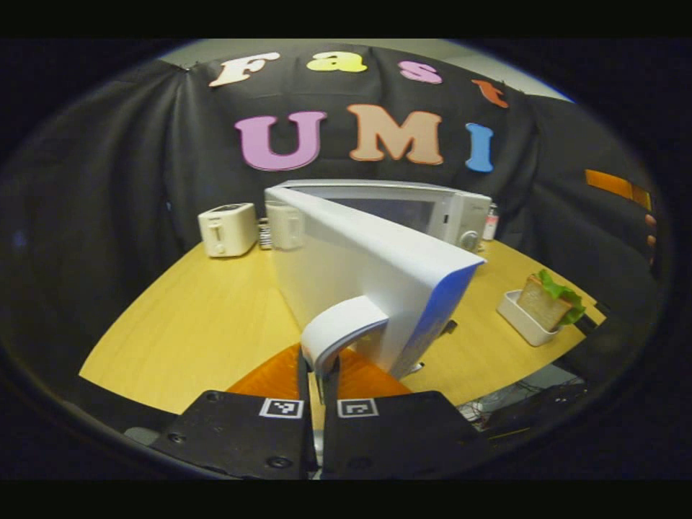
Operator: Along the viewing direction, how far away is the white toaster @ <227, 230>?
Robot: Looks like 53.0 cm.
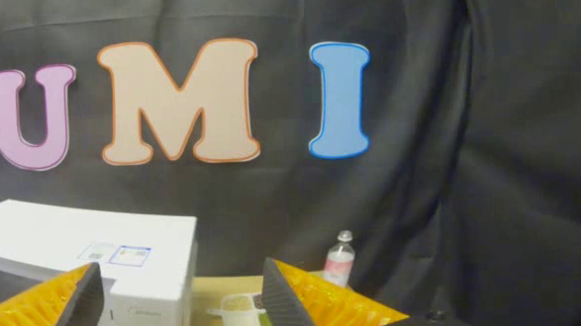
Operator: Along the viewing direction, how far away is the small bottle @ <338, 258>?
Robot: Looks like 69.5 cm.
